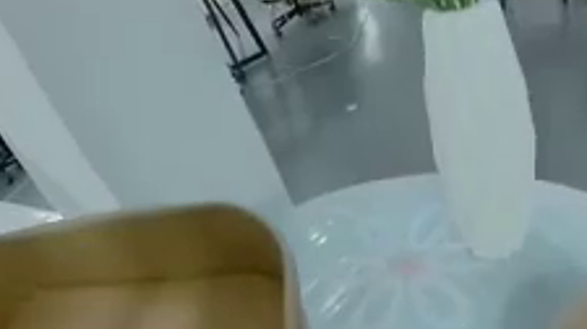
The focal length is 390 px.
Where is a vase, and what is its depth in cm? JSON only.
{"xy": [476, 79], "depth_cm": 23.2}
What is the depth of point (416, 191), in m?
0.418
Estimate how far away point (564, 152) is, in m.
1.009
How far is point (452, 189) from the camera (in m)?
0.299
